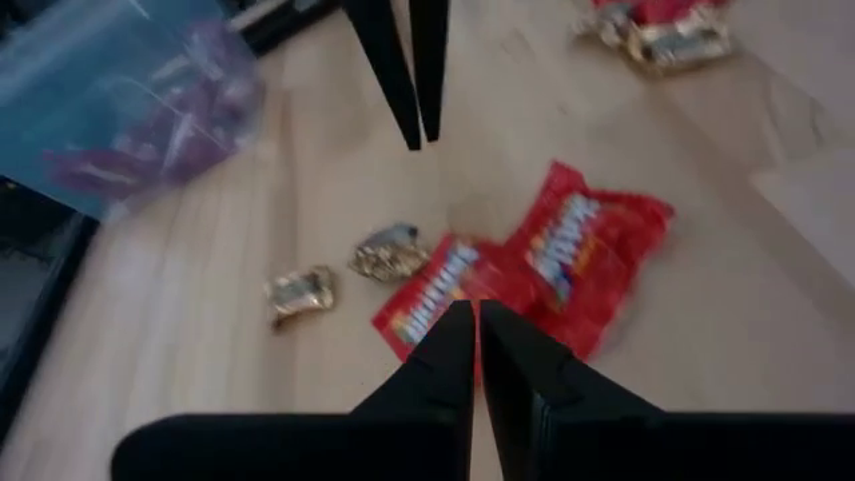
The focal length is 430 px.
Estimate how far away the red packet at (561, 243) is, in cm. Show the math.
Physical span ≈ 6.1 cm
Edge pixels: (524, 222), (630, 284)
Span in the image = sqrt((630 - 524)^2 + (284 - 222)^2) = 123 px
Distance from the camera = focal length * physical span / span in the image = 430 * 6.1 / 123 = 21.3 cm
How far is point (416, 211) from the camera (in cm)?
27.6
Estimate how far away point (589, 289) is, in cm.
19.0
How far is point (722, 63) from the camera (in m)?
0.24
